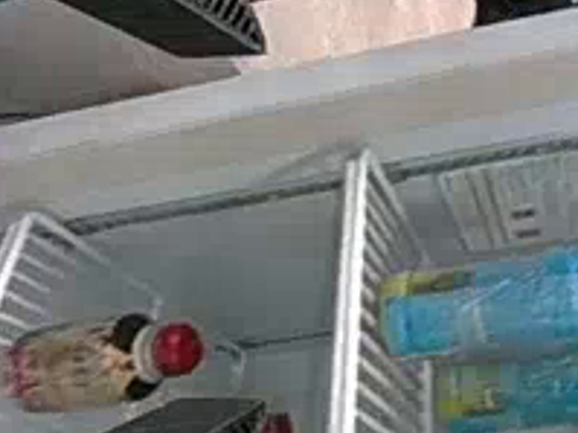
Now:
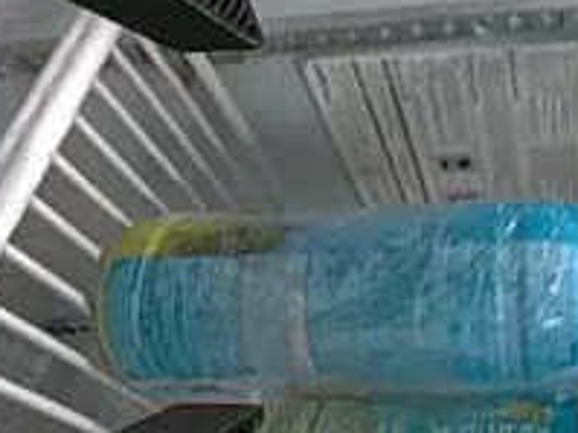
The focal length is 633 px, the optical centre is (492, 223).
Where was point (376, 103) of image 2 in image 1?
[477, 189]
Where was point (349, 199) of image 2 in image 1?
[457, 239]
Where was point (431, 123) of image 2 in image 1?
[509, 195]
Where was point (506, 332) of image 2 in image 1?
out of view
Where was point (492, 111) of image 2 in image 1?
[545, 186]
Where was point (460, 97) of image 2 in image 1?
[526, 181]
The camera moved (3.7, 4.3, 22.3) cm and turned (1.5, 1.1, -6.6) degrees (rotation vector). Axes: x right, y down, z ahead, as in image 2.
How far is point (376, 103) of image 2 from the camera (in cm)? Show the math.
In image 1: (477, 189)
Lens distortion: small
Without the rotation = (477, 189) rotated by (-1.5, -1.1, 6.6) degrees = (468, 203)
Disparity in y = 203 - 103 = 100 px
Pixels from centre = 203 - 223 = -20 px
Depth = (focal length * move down - pixels from centre * move ahead) / disparity = (633 * 4.3 - (-20) * 22.3) / 100 = (2721.9 - (-446)) / 100 = 3167.9 / 100 = 31.7 cm
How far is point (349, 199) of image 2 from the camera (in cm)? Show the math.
In image 1: (457, 239)
Lens distortion: small
Without the rotation = (457, 239) rotated by (-1.5, -1.1, 6.6) degrees = (442, 251)
Disparity in x = 442 - 349 = 93 px
Pixels from centre = 442 - 492 = -50 px
Depth = (focal length * move right - pixels from centre * move ahead) / disparity = (633 * 3.7 - (-50) * 22.3) / 93 = (2342.1 - (-1115)) / 93 = 3457.1 / 93 = 37.2 cm
